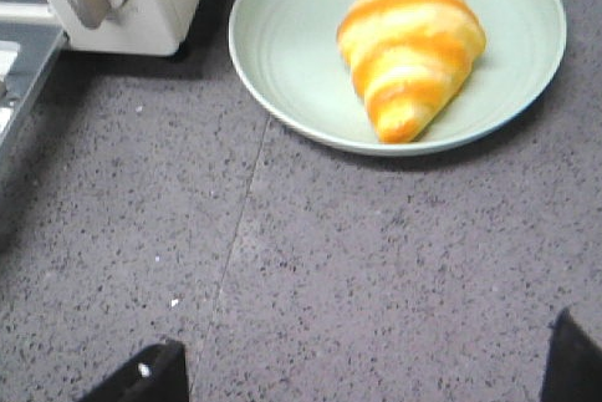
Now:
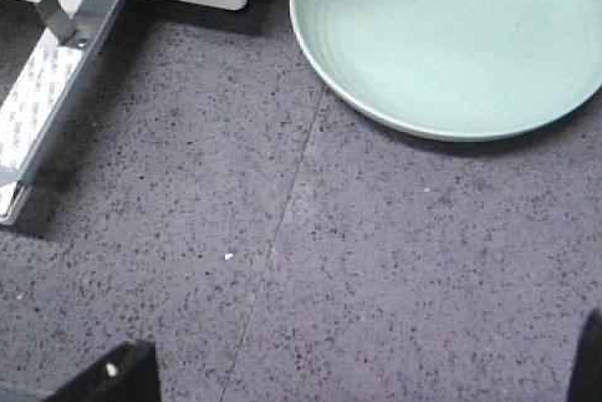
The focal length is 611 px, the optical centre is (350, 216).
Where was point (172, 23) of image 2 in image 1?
[112, 76]
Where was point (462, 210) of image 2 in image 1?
[416, 230]
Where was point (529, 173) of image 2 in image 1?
[482, 184]
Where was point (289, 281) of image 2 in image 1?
[238, 323]
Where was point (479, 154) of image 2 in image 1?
[429, 171]
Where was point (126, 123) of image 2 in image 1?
[66, 178]
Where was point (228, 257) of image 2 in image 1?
[174, 303]
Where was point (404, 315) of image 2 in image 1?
[363, 345]
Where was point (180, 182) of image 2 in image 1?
[123, 231]
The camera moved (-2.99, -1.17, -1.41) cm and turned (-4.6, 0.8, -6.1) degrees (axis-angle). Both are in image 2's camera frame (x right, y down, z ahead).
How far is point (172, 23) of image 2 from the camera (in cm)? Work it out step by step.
In image 1: (112, 76)
Lens distortion: small
With the camera's turn undone = (112, 76) rotated by (4.6, -0.8, 6.1) degrees = (116, -4)
Disparity in x = 116 - 172 = -56 px
Pixels from centre = 116 - 350 = -234 px
Depth = (focal length * move right - pixels from centre * move ahead) / disparity = (611 * (-2.99) - (-234) * (-1.41)) / (-56) = (-1826.89 - 329.94) / (-56) = -2156.83 / (-56) = 38.5 cm
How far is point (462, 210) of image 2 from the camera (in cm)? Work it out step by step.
In image 1: (416, 230)
Lens distortion: small
With the camera's turn undone = (416, 230) rotated by (4.6, -0.8, 6.1) degrees = (408, 187)
Disparity in x = 408 - 462 = -54 px
Pixels from centre = 408 - 350 = 58 px
Depth = (focal length * move right - pixels from centre * move ahead) / disparity = (611 * (-2.99) - 58 * (-1.41)) / (-54) = (-1826.89 - (-81.78)) / (-54) = -1745.11 / (-54) = 32.3 cm
